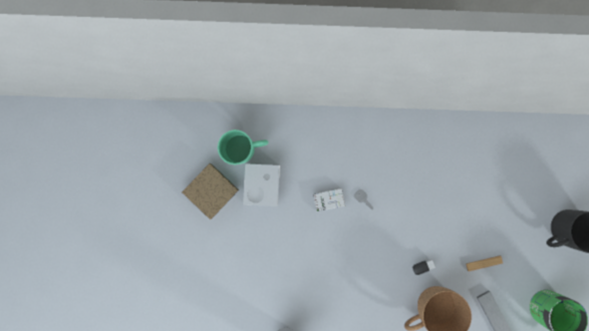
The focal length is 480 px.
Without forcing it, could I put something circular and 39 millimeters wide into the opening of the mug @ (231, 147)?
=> yes
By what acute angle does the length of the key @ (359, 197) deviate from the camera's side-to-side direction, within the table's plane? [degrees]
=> 49°
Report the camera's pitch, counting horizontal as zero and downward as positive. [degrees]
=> 89°
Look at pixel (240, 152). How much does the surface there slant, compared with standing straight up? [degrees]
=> 90°
